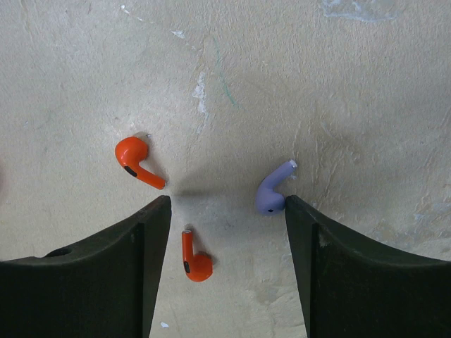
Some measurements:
Operator: If you covered the half of the photo that doesn't show the red-orange earbud near [130, 151], which half would stay visible, right or left?
Robot: left
Operator: Put a dot at the midpoint of the lilac earbud near [270, 202] and the red-orange earbud near [130, 151]: is the lilac earbud near [270, 202] to the dot's right or left?
Robot: right
